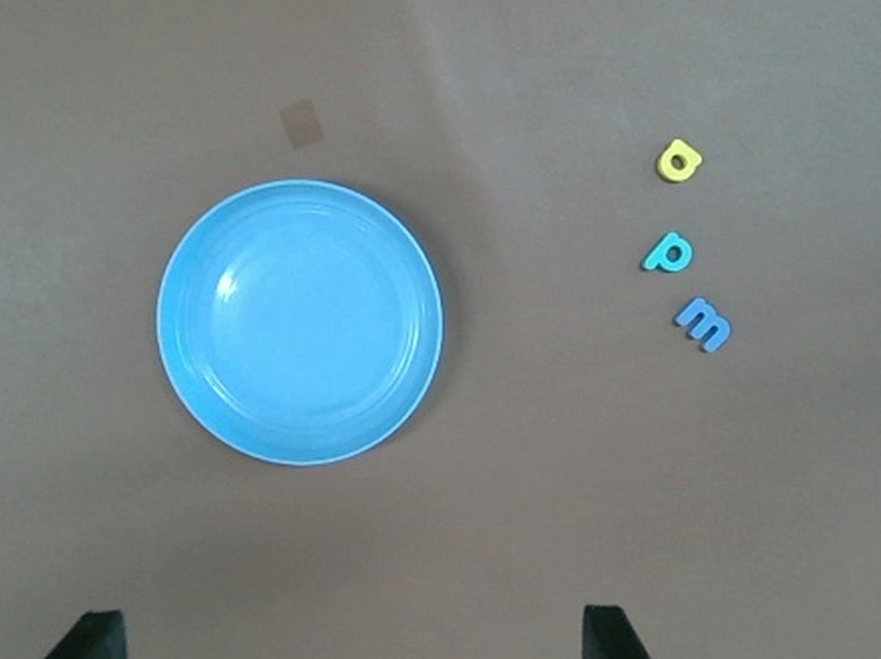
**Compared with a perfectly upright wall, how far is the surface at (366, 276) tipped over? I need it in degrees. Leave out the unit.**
87

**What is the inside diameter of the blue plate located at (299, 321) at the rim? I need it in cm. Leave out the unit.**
19

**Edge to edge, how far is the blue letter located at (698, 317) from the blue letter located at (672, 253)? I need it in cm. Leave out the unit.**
2

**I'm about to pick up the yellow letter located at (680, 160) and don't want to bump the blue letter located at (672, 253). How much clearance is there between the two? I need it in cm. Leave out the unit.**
4

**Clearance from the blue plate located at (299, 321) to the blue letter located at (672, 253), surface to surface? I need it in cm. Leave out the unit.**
15

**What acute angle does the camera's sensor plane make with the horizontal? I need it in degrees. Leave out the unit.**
6

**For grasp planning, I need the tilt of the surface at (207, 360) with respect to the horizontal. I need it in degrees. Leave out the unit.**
20

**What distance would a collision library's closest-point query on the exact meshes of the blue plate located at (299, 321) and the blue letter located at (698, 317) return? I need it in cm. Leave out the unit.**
17

